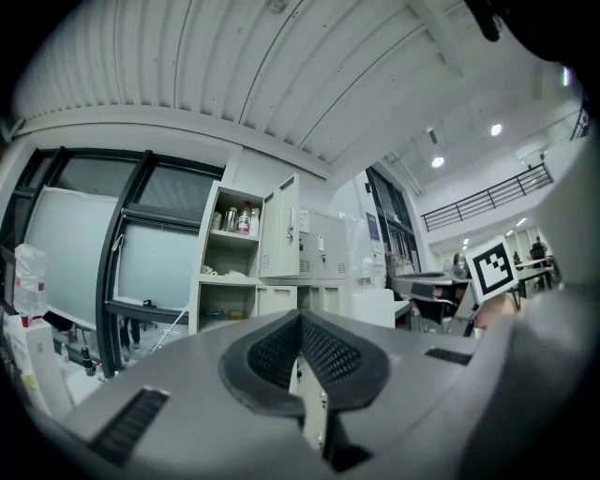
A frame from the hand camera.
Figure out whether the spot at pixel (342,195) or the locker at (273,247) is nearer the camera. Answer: The locker at (273,247).
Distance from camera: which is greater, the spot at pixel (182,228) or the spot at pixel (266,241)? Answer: The spot at pixel (182,228).
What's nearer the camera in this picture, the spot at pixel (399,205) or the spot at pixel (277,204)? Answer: The spot at pixel (277,204).
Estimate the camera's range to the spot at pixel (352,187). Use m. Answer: Approximately 2.19 m.
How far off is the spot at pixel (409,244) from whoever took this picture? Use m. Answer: Approximately 3.93 m.
